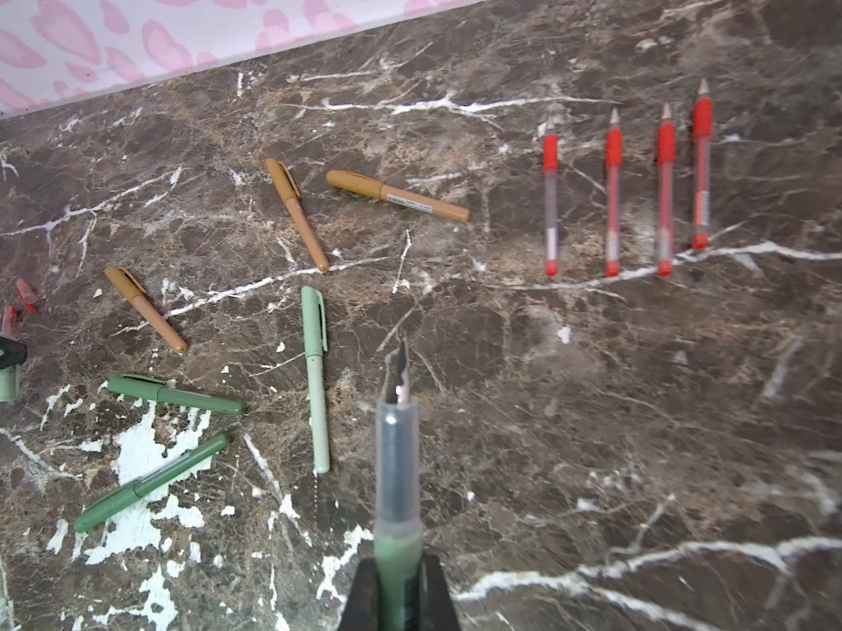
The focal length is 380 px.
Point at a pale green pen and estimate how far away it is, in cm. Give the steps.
Position in the image: (313, 309)
Opposite edges: (312, 287), (324, 473)
Size in pixels = sqrt((324 - 312)^2 + (473 - 287)^2) = 186 px
Real size ≈ 13.5 cm
Distance = focal length * real size / size in pixels = 380 * 13.5 / 186 = 27.6 cm
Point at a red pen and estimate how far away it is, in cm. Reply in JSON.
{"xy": [666, 135], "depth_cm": 27.5}
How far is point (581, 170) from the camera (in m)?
0.294
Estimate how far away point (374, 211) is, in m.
0.331
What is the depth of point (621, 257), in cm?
26.4
